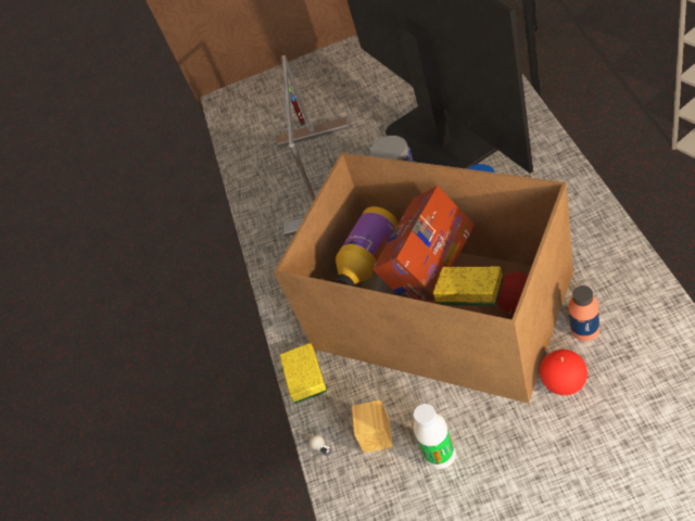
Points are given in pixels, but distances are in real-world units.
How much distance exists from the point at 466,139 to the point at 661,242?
103.7 cm

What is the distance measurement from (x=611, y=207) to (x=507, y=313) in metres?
0.28

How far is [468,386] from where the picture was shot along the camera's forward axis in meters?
1.31

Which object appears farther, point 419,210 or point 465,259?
point 465,259

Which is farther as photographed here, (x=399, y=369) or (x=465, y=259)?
(x=465, y=259)

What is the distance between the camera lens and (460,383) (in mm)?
1315

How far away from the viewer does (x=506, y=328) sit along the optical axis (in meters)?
1.13

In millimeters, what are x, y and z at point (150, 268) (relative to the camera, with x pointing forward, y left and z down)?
(2877, 680, 28)

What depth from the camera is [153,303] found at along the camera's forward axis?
2772 millimetres

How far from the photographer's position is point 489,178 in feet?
4.25

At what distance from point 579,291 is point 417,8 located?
1.852 feet

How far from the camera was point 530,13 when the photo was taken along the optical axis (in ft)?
8.68

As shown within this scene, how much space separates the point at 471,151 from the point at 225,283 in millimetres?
1323

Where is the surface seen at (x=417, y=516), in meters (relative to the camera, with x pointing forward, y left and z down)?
(1.209, -0.102, 0.371)

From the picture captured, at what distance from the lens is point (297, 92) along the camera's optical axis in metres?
1.70

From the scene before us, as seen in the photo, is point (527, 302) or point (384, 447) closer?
point (527, 302)

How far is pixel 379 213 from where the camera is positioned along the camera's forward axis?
4.547ft
